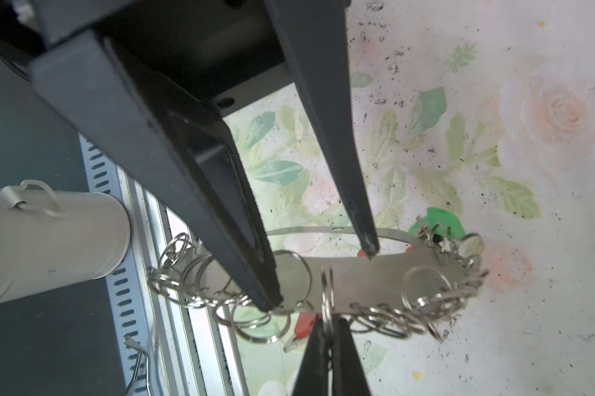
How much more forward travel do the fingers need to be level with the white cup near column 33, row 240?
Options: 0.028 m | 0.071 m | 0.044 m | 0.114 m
0.114 m

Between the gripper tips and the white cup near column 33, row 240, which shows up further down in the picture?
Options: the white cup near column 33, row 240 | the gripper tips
the gripper tips

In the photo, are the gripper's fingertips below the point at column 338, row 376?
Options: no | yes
no

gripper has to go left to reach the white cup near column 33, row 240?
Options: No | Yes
Yes

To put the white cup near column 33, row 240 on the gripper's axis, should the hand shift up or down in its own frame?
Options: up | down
down

